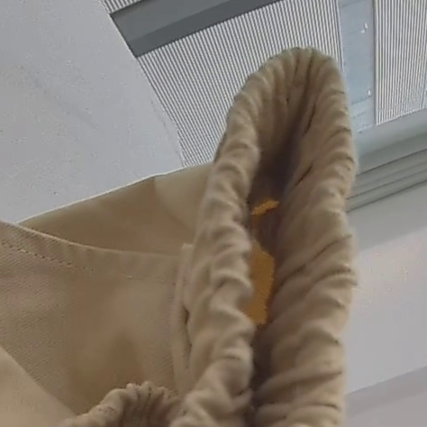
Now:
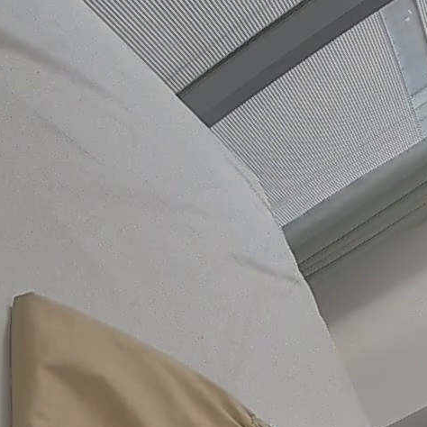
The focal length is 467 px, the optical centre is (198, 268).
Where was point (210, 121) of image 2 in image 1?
[138, 50]
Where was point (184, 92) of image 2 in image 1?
[118, 14]
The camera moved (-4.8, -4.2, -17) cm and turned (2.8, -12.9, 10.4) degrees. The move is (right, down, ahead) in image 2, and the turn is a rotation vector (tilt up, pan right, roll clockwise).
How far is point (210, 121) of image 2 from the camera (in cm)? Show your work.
Match in image 1: (138, 50)
Lens distortion: too large to triangulate
Depth by eye ≈ 145.6 cm
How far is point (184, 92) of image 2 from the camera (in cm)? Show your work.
Match in image 1: (118, 14)
Lens distortion: too large to triangulate
Depth by eye ≈ 148.4 cm
